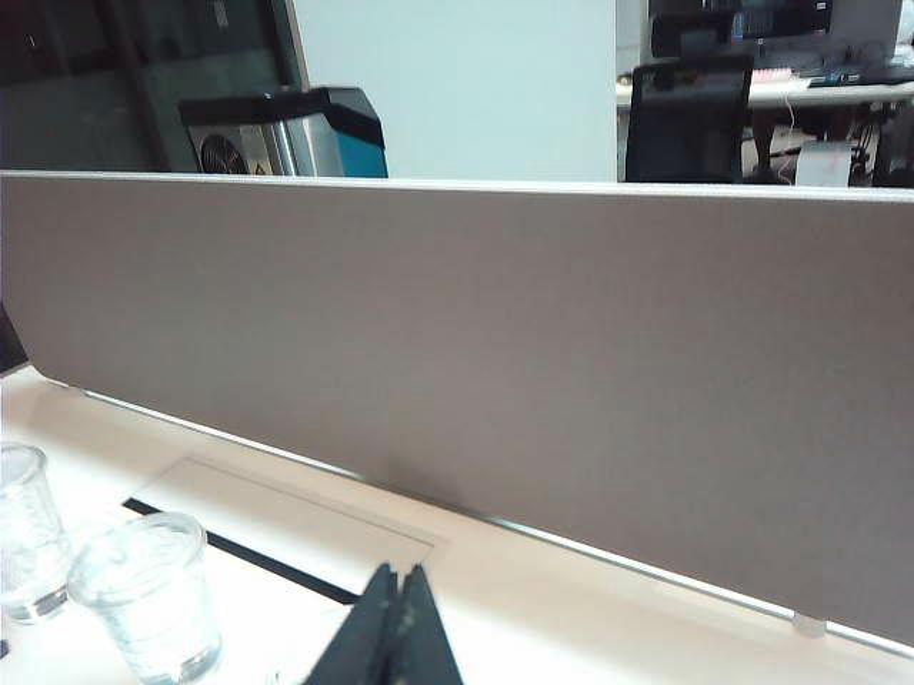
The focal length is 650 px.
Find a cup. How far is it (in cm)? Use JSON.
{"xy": [36, 555], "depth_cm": 58.2}
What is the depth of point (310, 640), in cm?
55.1
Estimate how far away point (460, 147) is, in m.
2.035
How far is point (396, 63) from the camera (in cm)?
189.3
